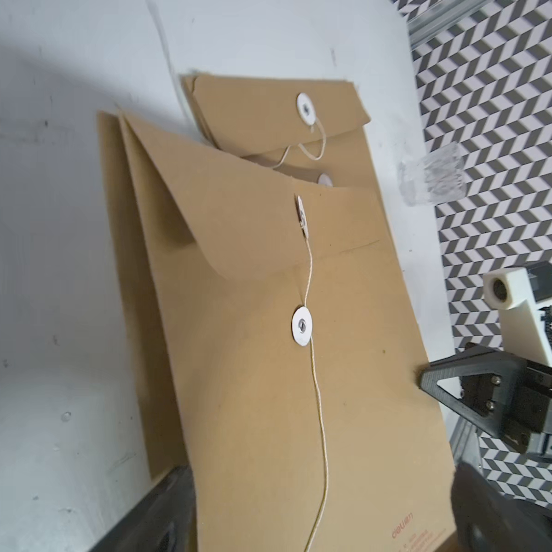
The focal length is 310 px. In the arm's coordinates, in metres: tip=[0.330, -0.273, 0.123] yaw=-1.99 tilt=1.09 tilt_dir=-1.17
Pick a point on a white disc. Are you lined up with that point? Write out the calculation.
White disc: at (303, 315)
Going straight down, the gripper lands at: (211, 449)
Offset right in the image ~ 0.061 m
Offset up in the image ~ 0.060 m
Image right, in the arm's axes = (cos(yaw), sin(yaw)) = (cos(-1.99), sin(-1.99)) = (-0.407, -0.913)
Image up, in the arm's axes = (-sin(yaw), cos(yaw)) = (0.913, -0.407)
Move = offset right * image right + offset up * image up = 0.061 * (-0.407, -0.913) + 0.060 * (0.913, -0.407) = (0.030, -0.080) m
Goal = tip + move = (0.330, -0.273) + (0.030, -0.080) = (0.360, -0.353) m
Distance to move = sqrt(0.030**2 + (-0.080)**2) = 0.085 m
Lined up (within 0.02 m)? 0.085 >= 0.02, so no
